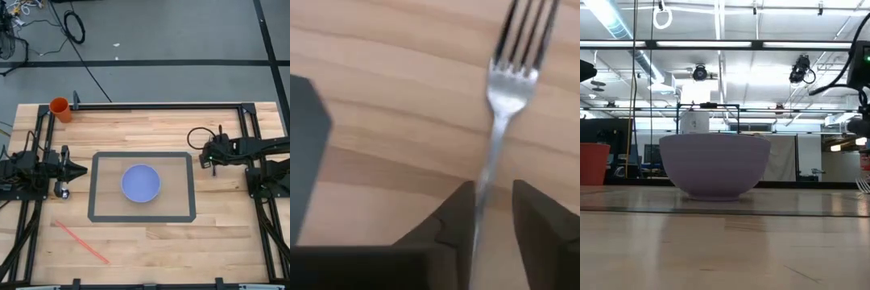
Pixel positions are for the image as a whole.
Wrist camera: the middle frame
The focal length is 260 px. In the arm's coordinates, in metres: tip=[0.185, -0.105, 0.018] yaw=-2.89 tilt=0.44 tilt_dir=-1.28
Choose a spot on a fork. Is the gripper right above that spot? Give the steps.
Fork: pixel (507, 97)
Going straight down, the gripper lands at: (491, 185)
Gap right in the image ≈ 0.009 m
Gap up in the image ≈ 0.050 m
Image right, in the arm's axes = (cos(yaw), sin(yaw)) = (cos(-2.89), sin(-2.89)) = (-0.969, -0.249)
Image up, in the arm's axes = (-sin(yaw), cos(yaw)) = (0.249, -0.969)
Move = gap right × image right + gap up × image up = 0.009 × (-0.969, -0.249) + 0.050 × (0.249, -0.969) = (0.004, -0.051) m
Goal = tip + move = (0.185, -0.105) + (0.004, -0.051) = (0.189, -0.156) m
Distance to move = √(0.004² + (-0.051)²) = 0.051 m
Lined up (within 0.02 m)? 0.051 ≥ 0.02, so no
